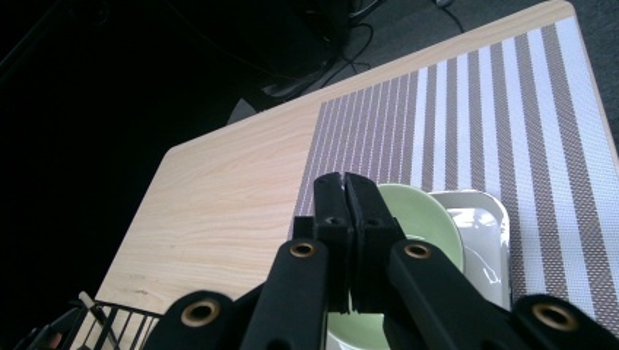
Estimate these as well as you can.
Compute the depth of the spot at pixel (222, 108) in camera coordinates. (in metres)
1.755m.
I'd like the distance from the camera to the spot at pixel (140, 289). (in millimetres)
545mm.
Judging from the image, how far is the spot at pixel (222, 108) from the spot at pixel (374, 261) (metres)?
1.792m.
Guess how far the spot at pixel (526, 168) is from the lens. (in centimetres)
26.0cm.
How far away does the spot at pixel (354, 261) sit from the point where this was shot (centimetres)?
8.1cm.
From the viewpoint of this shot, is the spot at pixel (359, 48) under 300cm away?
Yes.
